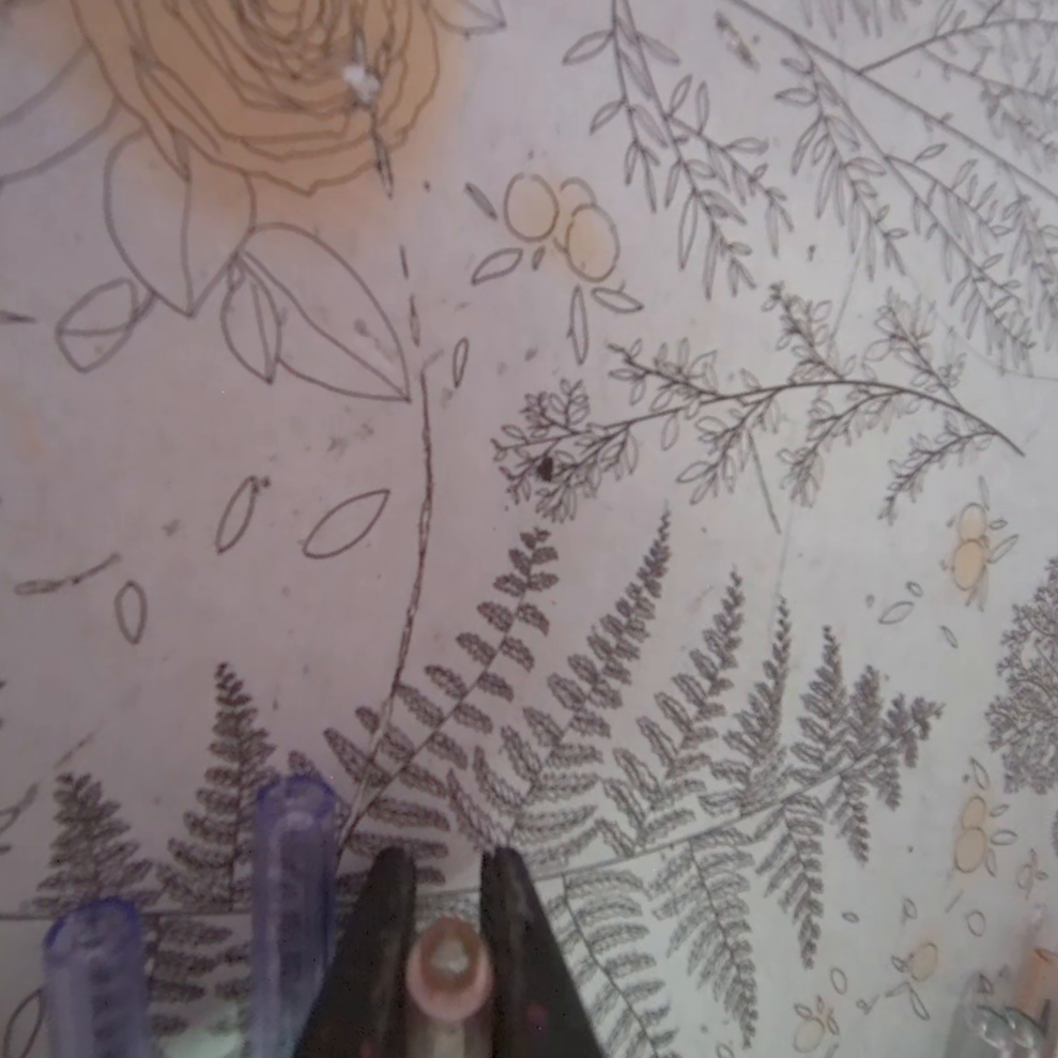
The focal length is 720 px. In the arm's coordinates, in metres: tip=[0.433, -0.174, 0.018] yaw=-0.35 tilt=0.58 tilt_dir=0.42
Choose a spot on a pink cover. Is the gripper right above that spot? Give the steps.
Pink cover: at (446, 963)
Spot straight below the gripper: (441, 854)
Gap right in the picture ≈ -0.010 m
Gap up in the picture ≈ 0.005 m (measured parallel to the ground, though from here the point appears below the landing spot)
Picture right, in the arm's axes = (cos(yaw), sin(yaw)) = (cos(-0.35), sin(-0.35)) = (0.939, -0.343)
Picture up, in the arm's axes = (-sin(yaw), cos(yaw)) = (0.343, 0.939)
Move = gap right × picture right + gap up × picture up = -0.010 × (0.939, -0.343) + 0.005 × (0.343, 0.939) = (-0.008, 0.008) m
Goal = tip + move = (0.433, -0.174) + (-0.008, 0.008) = (0.425, -0.166) m
Length of the move = √((-0.008)² + 0.008²) = 0.011 m
Lined up (within 0.02 m)? 0.011 < 0.02, so yes
